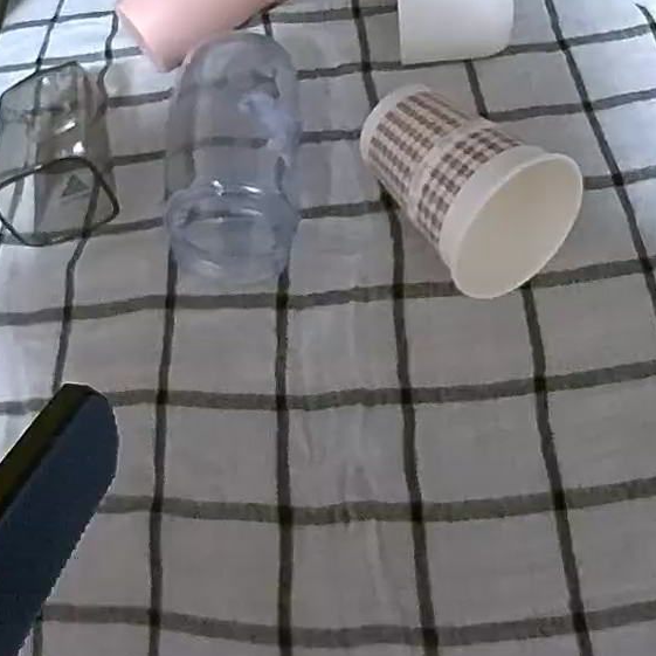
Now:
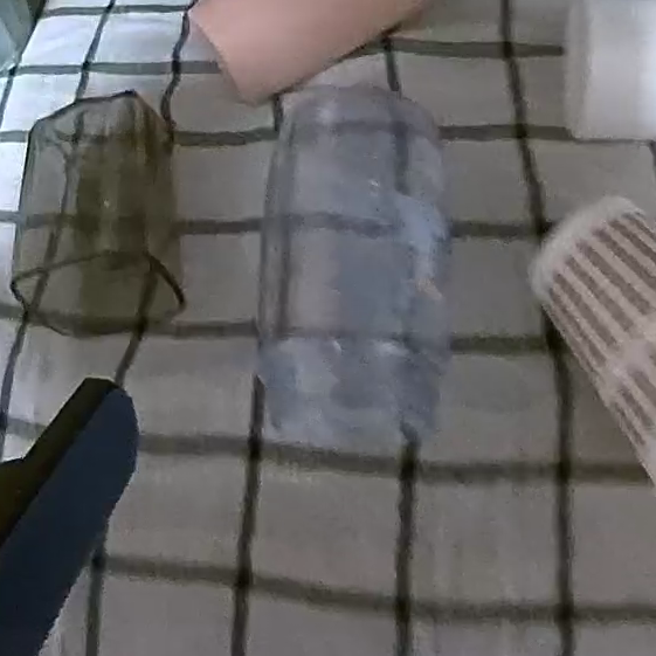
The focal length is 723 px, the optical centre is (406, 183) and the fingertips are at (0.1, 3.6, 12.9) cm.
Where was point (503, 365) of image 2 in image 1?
[349, 222]
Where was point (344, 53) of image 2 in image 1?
[233, 26]
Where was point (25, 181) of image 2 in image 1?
out of view
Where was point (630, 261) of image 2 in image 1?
[419, 119]
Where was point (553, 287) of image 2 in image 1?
[372, 148]
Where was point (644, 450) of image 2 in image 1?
[440, 247]
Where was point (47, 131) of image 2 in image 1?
[12, 105]
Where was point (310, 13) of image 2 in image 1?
out of view
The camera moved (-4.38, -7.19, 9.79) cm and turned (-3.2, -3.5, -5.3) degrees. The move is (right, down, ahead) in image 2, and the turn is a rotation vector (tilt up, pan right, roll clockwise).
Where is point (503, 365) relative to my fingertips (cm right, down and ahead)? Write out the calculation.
In image 1: (349, 222)
Lens distortion: small
Corrected for the turn = (349, 222) rotated by (3.2, 3.5, 5.3) degrees = (392, 178)
Shift in y = 178 − 365 = -187 px
Pixels from centre = 178 − 183 = -5 px
Depth = (focal length × move down − pixels from centre × move ahead) / shift = (723 × (-7.19) − (-5) × 9.79) / (-187) = (-5198.37 − (-48.95)) / (-187) = -5149.42 / (-187) = 27.5 cm
Right of the camera ≈ 3.8 cm
Down from the camera ≈ 7.1 cm
From the fingertips = (right, down, depth) − fingertips = (3.8, 7.1, 27.5) − (0.1, 3.6, 12.9) = (3.7, 3.5, 14.6) cm
Between the fingers? no
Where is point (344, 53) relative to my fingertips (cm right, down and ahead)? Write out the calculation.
In image 1: (233, 26)
Lens distortion: too large to triangulate
Depth by eye ≈ 35.4 cm
Right of the camera = (x − centre x) × depth / focal length = (344 − 406) × 35.4 / 723 = -3.0 cm
Down from the camera = (y − centre y) × depth / focal length = (53 − 183) × 35.4 / 723 = -6.4 cm
From the fingertips = (right, down, depth) − fingertips = (-3.0, -6.4, 35.4) − (0.1, 3.6, 12.9) = (-3.1, -10.0, 22.5) cm
Between the fingers? no
